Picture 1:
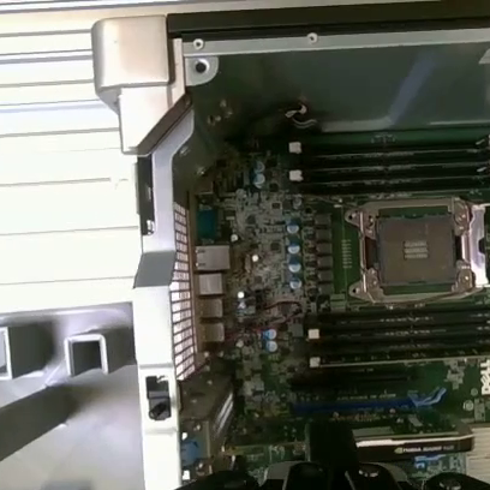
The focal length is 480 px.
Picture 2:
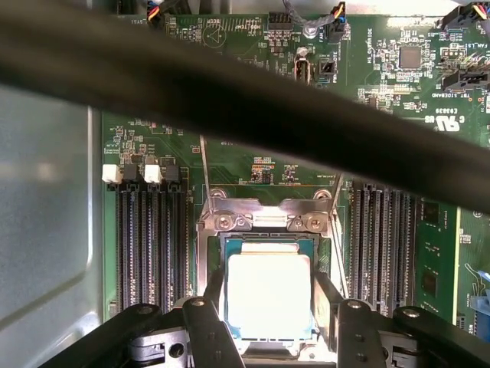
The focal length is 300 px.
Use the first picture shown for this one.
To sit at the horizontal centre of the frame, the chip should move left.
